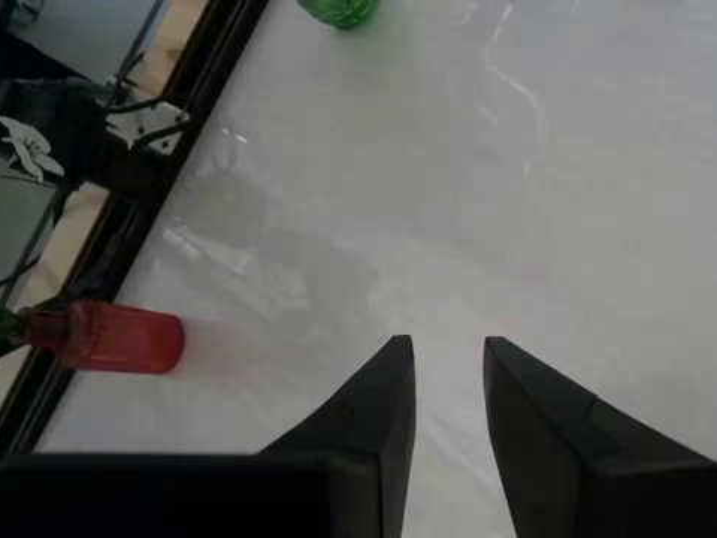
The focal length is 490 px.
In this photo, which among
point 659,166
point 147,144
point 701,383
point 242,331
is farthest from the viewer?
point 147,144

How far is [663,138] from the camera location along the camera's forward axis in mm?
291

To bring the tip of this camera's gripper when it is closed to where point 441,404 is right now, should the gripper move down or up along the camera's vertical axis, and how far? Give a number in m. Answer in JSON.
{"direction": "down", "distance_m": 0.074}

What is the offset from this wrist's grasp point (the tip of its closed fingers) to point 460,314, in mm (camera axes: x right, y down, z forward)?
(51, 13, 231)

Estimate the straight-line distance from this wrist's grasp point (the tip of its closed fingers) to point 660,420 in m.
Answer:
0.222

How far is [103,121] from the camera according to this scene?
500 millimetres

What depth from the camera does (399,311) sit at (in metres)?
0.366

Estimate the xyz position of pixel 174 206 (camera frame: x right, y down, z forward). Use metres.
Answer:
(-0.197, -0.067, 0.545)

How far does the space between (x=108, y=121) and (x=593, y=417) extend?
0.607 metres

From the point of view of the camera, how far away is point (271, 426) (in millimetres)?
405

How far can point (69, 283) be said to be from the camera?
0.591 metres

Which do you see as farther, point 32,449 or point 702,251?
point 32,449

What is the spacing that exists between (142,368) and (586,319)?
0.383 meters

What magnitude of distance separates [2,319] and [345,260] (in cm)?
25.9

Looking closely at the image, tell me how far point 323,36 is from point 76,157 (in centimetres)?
25.9

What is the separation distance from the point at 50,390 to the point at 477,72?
55.4 centimetres

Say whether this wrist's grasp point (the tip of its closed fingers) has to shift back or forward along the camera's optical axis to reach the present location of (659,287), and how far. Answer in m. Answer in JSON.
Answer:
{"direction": "forward", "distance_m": 0.166}

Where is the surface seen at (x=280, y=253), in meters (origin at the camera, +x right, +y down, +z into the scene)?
(-0.069, -0.014, 0.445)

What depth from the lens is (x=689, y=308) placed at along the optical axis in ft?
0.862

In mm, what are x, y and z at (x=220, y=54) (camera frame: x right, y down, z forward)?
(-148, -231, 542)

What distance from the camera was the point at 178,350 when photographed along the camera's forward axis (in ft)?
1.574

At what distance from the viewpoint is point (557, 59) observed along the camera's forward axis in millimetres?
343

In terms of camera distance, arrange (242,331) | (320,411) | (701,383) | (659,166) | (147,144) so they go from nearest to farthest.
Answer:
(320,411) → (701,383) → (659,166) → (242,331) → (147,144)

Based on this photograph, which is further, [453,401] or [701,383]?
[453,401]

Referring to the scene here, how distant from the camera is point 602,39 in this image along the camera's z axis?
1.074 feet

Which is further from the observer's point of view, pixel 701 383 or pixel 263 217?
pixel 263 217

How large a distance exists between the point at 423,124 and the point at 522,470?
35.0cm
